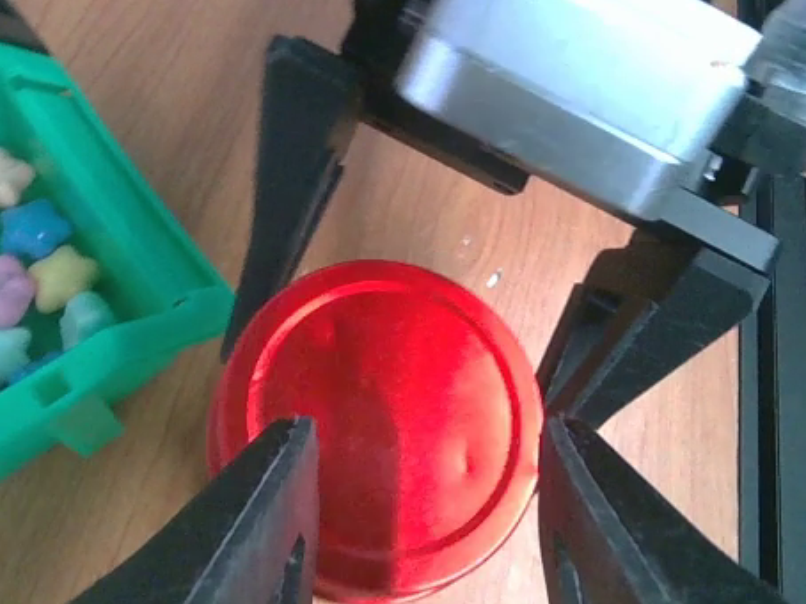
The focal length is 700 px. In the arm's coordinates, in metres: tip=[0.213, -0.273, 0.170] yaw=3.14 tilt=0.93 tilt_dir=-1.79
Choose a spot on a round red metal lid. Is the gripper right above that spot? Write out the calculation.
Round red metal lid: pixel (416, 382)
Spot straight below the gripper: (379, 488)
Error right in the image ≈ 0.008 m
Error up in the image ≈ 0.020 m
Image right, in the arm's axes = (cos(yaw), sin(yaw)) = (cos(3.14), sin(3.14)) = (-1.000, 0.002)
Image up, in the arm's axes = (-sin(yaw), cos(yaw)) = (-0.002, -1.000)
Move = error right · image right + error up · image up = 0.008 · (-1.000, 0.002) + 0.020 · (-0.002, -1.000) = (-0.008, -0.020) m
Target = tip + move = (0.213, -0.273) + (-0.008, -0.020) = (0.205, -0.293) m
Length of the move = √((-0.008)² + (-0.020)²) = 0.022 m
Lined up (within 0.02 m)? 0.022 ≥ 0.02, so no
